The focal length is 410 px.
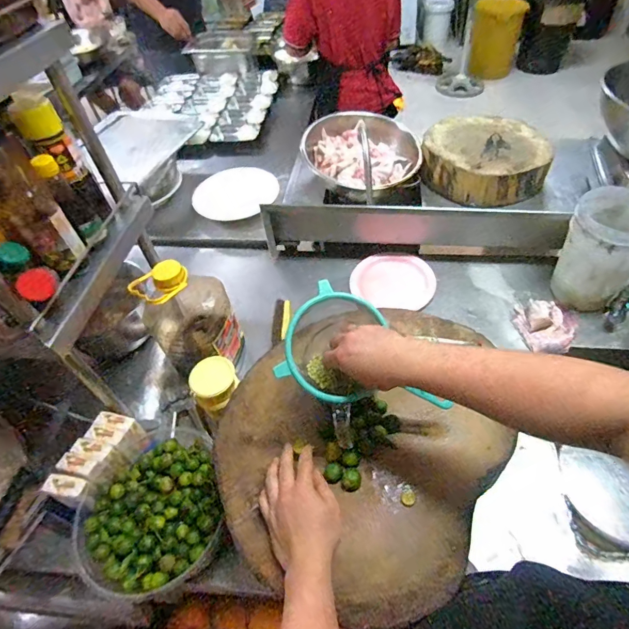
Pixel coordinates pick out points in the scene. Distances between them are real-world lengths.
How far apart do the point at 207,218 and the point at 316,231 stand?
34.2 centimetres

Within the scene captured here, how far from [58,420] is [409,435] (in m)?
0.656

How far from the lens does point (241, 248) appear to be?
115.9cm

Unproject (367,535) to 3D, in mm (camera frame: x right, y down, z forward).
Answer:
(71, 283, 542)

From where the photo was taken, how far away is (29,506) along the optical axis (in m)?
0.732

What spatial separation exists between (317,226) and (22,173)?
0.626 m

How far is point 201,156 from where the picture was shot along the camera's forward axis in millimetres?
1452

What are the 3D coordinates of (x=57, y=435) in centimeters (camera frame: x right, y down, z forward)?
(-47.2, 22.1, 81.4)

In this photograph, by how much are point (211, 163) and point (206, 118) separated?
32.4 centimetres

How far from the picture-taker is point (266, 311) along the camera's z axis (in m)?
1.032

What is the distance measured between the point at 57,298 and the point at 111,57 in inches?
92.77

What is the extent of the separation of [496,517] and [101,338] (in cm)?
84.5

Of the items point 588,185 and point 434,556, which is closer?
point 434,556

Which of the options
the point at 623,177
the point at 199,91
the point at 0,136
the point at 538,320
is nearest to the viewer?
the point at 0,136

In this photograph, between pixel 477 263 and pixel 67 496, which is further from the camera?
pixel 477 263

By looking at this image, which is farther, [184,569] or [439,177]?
[439,177]

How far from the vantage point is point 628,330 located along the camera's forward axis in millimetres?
930

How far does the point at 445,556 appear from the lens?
1.664 feet

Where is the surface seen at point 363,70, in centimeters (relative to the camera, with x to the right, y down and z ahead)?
(18.7, -93.4, 149.6)

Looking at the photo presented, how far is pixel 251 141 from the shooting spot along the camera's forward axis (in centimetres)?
145.7

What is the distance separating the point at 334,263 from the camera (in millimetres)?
1084

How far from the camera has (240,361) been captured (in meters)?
0.956

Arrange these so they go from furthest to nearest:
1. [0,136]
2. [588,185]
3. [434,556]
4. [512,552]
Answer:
[588,185], [512,552], [0,136], [434,556]
